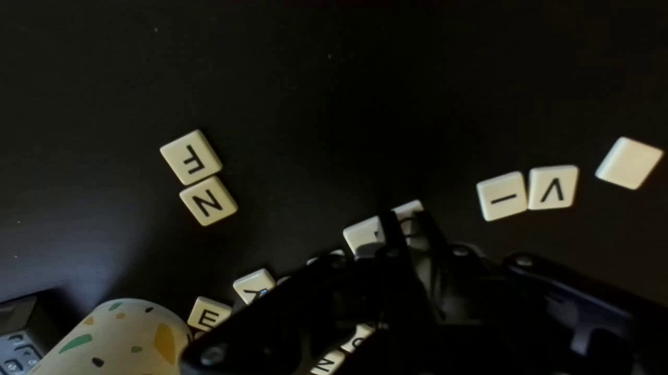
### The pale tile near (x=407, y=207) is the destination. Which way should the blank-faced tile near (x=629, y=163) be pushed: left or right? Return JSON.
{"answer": "left"}

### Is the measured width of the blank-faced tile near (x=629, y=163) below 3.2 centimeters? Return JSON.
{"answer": true}

